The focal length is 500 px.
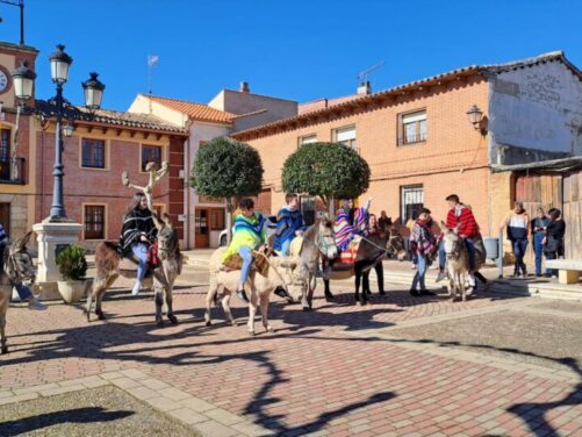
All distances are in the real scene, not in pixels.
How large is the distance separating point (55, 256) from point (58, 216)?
0.85m

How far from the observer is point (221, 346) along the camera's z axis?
6357 mm

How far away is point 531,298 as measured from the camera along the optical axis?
10.8m

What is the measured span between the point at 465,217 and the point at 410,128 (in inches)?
395

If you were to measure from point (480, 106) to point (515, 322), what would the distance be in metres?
11.0

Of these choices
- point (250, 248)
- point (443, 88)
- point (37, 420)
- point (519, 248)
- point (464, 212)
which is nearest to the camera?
point (37, 420)

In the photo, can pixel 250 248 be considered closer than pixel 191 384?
No

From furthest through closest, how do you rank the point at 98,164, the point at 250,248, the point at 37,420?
the point at 98,164 → the point at 250,248 → the point at 37,420

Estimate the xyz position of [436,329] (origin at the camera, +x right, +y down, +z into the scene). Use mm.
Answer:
(2133, 1635, 7476)

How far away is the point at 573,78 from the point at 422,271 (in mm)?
14430

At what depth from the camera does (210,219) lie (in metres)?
29.2

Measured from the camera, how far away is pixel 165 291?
7.83m

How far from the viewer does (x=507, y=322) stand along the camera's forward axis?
26.4 ft

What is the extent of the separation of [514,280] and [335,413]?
30.2 feet

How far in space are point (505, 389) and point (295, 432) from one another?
2.22m

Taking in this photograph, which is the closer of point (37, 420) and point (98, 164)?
point (37, 420)

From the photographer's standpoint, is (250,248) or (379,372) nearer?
(379,372)

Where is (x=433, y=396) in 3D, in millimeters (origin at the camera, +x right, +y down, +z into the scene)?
(1288, 1613, 4588)

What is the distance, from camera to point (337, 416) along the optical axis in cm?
408

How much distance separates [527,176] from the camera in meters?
16.1

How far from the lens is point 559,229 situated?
1254cm

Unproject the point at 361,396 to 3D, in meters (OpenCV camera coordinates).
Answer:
(0.64, 1.61, 4.55)

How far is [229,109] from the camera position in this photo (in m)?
31.7
